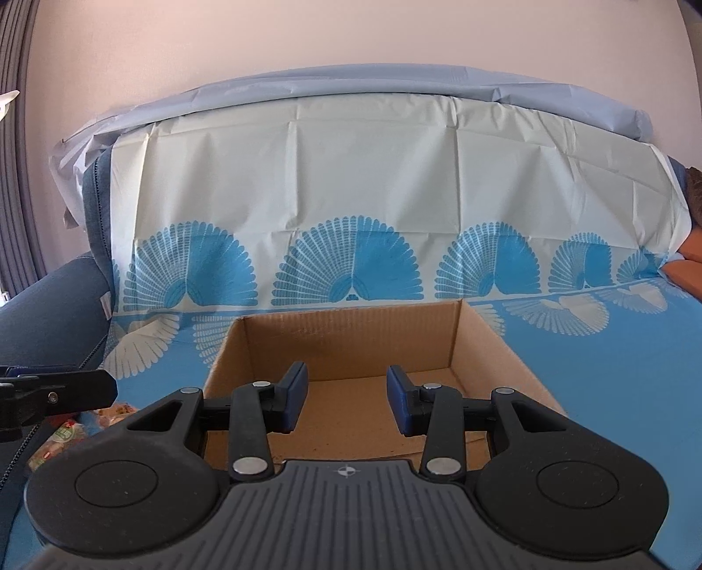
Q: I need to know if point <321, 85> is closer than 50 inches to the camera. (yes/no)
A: yes
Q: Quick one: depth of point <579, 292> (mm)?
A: Point <579, 292> sits about 660 millimetres away.
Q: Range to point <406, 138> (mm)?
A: Maybe 582 millimetres.
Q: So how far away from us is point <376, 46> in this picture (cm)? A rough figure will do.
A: Close to 63 centimetres.
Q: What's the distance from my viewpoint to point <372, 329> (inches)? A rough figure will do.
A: Around 15 inches.
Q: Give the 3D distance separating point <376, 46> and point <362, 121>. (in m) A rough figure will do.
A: I'd say 0.28 metres.
